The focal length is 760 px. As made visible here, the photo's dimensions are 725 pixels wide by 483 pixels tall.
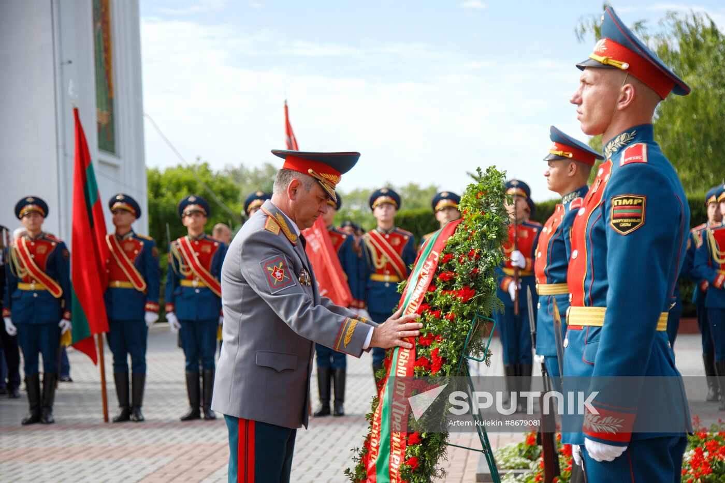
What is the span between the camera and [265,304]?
3350 millimetres

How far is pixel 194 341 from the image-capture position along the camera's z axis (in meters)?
8.52

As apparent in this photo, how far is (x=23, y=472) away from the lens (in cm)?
628

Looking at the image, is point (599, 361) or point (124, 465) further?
point (124, 465)

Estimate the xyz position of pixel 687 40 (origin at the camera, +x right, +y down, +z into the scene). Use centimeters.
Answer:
(919, -568, 2152)

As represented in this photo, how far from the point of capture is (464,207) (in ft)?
11.6

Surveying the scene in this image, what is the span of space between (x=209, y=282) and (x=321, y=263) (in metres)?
1.26

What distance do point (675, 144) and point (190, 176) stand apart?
3695cm

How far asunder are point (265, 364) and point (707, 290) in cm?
731

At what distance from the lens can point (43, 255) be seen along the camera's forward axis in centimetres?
873

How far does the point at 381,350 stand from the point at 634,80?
628 centimetres

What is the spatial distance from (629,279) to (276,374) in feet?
5.33

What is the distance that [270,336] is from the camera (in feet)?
11.0

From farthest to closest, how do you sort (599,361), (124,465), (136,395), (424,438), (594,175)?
(594,175), (136,395), (124,465), (424,438), (599,361)

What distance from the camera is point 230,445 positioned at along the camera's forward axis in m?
3.39

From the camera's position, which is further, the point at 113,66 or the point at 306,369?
the point at 113,66

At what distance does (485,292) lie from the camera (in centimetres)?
341

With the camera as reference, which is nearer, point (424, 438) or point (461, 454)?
point (424, 438)

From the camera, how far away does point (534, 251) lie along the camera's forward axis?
8305 mm

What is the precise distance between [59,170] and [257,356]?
15.7 meters

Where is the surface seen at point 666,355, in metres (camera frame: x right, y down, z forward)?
(1.04, 0.39, 2.59)

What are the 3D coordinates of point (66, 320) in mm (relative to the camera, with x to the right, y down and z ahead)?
(-3361, 898, 8633)

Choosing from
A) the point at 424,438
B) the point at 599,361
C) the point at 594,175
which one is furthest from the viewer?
the point at 594,175
